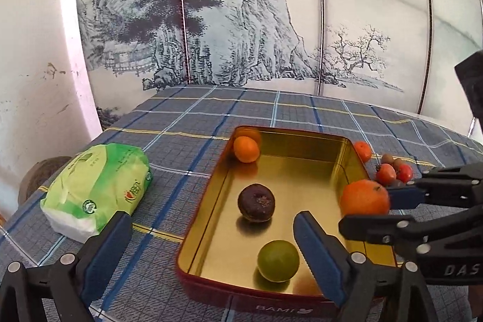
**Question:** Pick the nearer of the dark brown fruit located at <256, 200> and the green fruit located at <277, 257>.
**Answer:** For the dark brown fruit located at <256, 200> versus the green fruit located at <277, 257>, closer to the camera is the green fruit.

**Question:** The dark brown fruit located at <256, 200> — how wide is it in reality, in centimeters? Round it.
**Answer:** The estimated width of the dark brown fruit located at <256, 200> is 4 centimeters.

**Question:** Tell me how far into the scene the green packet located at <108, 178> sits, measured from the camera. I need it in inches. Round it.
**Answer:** From the viewpoint of this photo, the green packet located at <108, 178> is 8 inches away.

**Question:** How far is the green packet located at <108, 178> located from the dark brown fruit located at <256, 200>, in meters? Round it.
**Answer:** The segment joining the green packet located at <108, 178> and the dark brown fruit located at <256, 200> has a length of 0.16 meters.

